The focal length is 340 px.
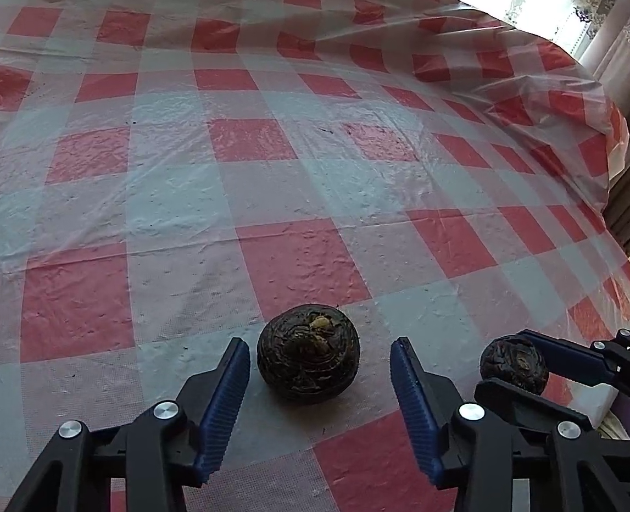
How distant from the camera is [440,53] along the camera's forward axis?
45.7 centimetres

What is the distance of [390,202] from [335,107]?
132 millimetres

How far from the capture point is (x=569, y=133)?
0.375 m

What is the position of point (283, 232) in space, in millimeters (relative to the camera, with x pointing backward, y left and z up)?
(-180, 17, 13)

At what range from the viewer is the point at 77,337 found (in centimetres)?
11.3

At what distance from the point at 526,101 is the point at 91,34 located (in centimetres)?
59.3

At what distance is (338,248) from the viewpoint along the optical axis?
0.184 meters

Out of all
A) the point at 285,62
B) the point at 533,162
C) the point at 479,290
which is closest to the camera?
the point at 479,290

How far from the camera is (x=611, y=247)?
332 millimetres

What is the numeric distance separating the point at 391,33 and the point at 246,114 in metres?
0.342

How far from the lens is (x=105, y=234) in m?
0.147

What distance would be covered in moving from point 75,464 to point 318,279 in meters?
0.134

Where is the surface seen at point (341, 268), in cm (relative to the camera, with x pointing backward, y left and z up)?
(-17.6, -1.4, -0.6)

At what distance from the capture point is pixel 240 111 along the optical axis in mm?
250

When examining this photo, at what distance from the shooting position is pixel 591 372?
118 millimetres

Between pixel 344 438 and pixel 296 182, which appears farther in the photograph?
pixel 296 182

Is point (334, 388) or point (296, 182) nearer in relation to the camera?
point (334, 388)
